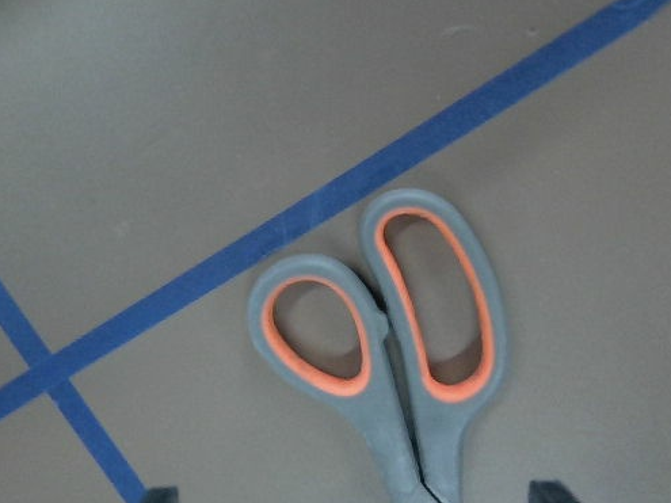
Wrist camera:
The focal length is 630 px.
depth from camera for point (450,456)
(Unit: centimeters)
Roughly 21.2 centimeters.
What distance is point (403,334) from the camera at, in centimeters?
Roughly 20.6 centimeters.
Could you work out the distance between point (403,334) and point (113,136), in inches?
Roughly 4.5 inches.
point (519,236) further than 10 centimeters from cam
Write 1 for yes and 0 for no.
1
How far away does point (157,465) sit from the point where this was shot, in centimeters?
Roughly 22.0 centimeters.
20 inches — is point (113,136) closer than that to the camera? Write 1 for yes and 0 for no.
1
